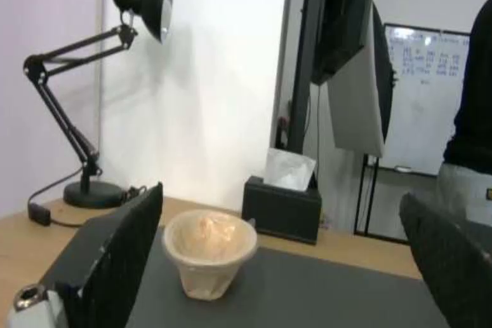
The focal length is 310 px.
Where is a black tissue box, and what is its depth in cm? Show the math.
Position in the image: (282, 210)
Edge pixels: (243, 202), (319, 217)
Size in the image = √((319 − 243)² + (217 − 202)²) = 77 px
Real size ≈ 19.4 cm
Distance = focal length × real size / size in the image = 310 × 19.4 / 77 = 78.1 cm
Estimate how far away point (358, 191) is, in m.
2.82
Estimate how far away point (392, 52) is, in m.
2.58
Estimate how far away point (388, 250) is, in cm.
83.3
